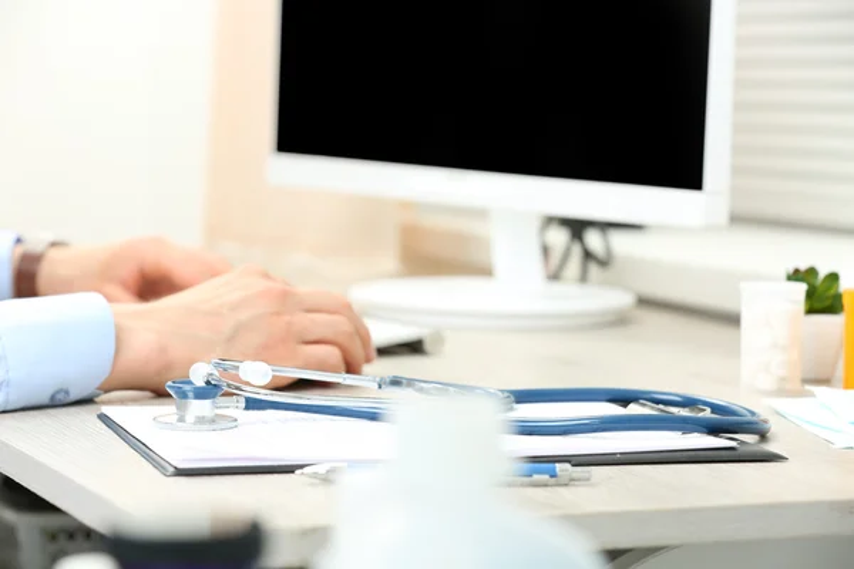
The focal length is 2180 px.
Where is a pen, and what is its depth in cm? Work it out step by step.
Location: (517, 477)
Opposite edges: (298, 471), (591, 474)
Span in pixels = sqrt((591 - 298)^2 + (474 - 471)^2) = 293 px
Physical span ≈ 13.6 cm
Distance from the camera = focal length * physical span / span in pixels = 2180 * 13.6 / 293 = 101.2 cm
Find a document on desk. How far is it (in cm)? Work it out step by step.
Location: (370, 437)
Opposite edges: (123, 428), (733, 441)
Span in pixels = sqrt((733 - 123)^2 + (441 - 428)^2) = 610 px
Physical span ≈ 30.1 cm
Distance from the camera = focal length * physical span / span in pixels = 2180 * 30.1 / 610 = 107.6 cm
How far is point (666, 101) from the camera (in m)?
1.503
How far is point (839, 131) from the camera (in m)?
1.882
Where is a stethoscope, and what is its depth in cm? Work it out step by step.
Location: (256, 397)
Opposite edges: (167, 389), (769, 423)
Span in pixels = sqrt((769 - 167)^2 + (423 - 389)^2) = 603 px
Physical span ≈ 30.6 cm
Distance from the camera = focal length * physical span / span in pixels = 2180 * 30.6 / 603 = 110.6 cm
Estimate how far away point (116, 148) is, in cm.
217.9
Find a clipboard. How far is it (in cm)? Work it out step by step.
Location: (577, 458)
Opposite edges: (98, 418), (787, 458)
Span in pixels = sqrt((787 - 98)^2 + (458 - 418)^2) = 690 px
Physical span ≈ 34.1 cm
Distance from the camera = focal length * physical span / span in pixels = 2180 * 34.1 / 690 = 107.7 cm
